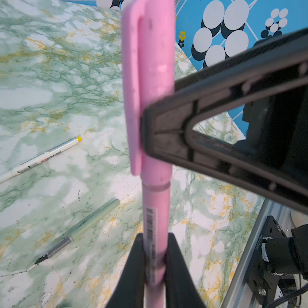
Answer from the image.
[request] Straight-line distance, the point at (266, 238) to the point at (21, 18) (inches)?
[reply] 27.2 in
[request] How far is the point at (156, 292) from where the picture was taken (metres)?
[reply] 0.084 m
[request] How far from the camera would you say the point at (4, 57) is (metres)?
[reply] 0.281 m
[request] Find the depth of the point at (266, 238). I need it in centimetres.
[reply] 41.5 cm
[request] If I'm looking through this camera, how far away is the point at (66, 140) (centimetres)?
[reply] 28.3 cm
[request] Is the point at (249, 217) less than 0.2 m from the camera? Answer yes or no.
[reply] no
